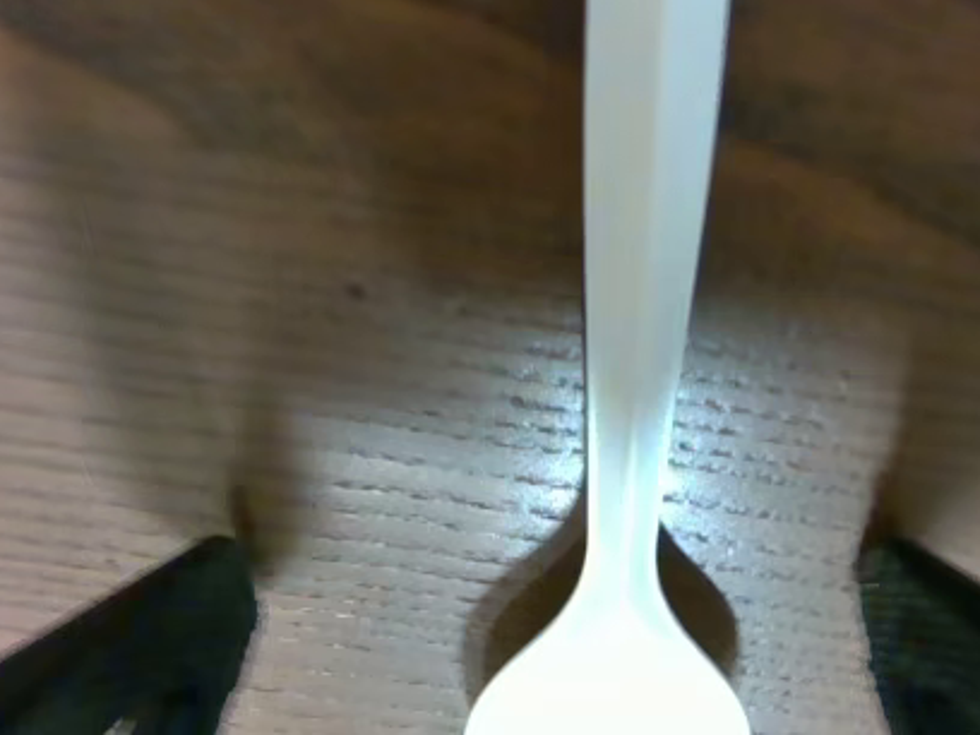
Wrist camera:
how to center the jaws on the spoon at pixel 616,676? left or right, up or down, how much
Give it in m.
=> right 0.009 m, down 0.013 m
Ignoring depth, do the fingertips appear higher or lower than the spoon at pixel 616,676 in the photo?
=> higher
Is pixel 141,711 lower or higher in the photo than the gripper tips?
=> lower
